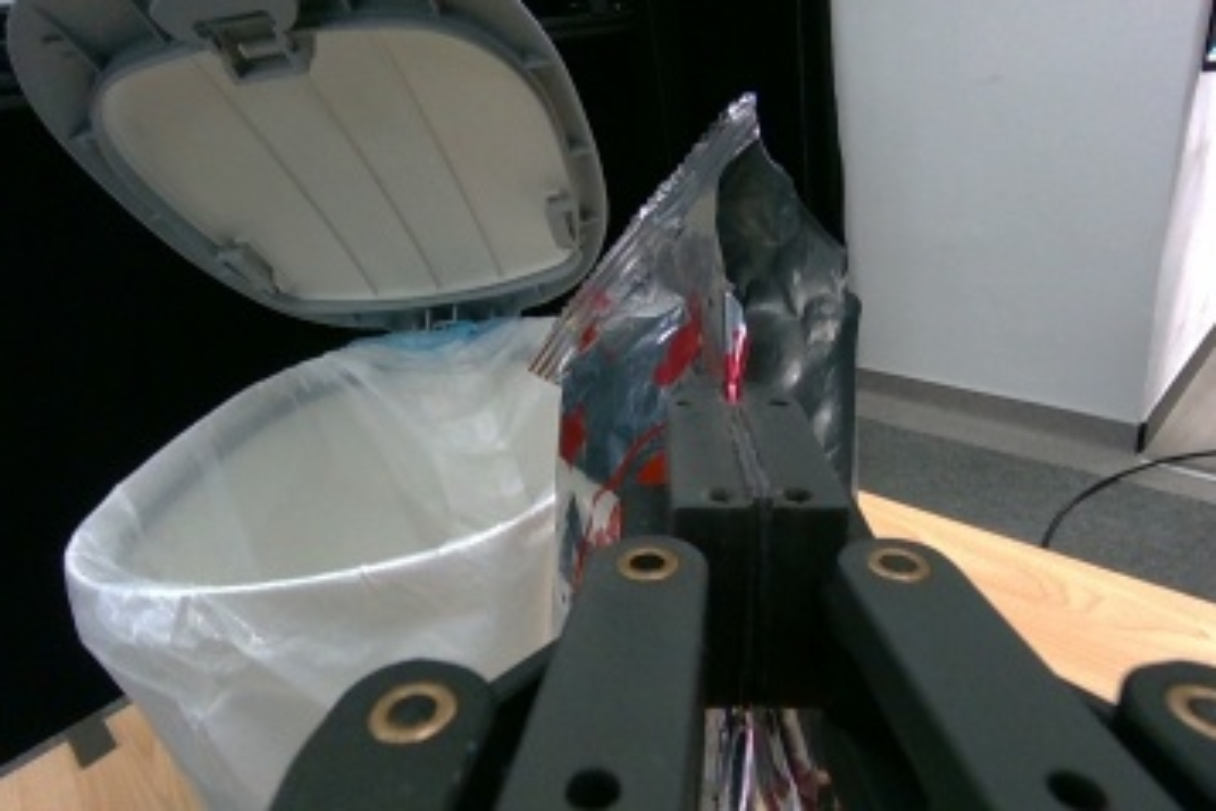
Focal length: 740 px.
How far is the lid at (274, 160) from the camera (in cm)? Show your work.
Actual span ≈ 19.4 cm
Opposite edges: (76, 160), (597, 160)
Apparent span = 597 − 76 = 521 px
Distance = focal length × actual span / apparent span = 740 × 19.4 / 521 = 27.6 cm
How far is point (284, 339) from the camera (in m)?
1.247
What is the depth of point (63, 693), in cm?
116.2
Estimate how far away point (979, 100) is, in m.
1.579
